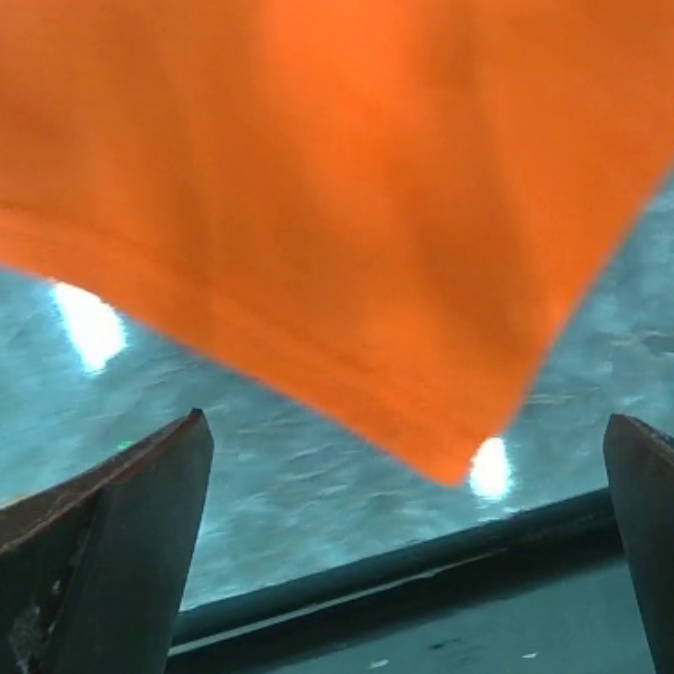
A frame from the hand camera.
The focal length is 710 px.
* **tool tip to the orange t-shirt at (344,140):** 2.5 inches
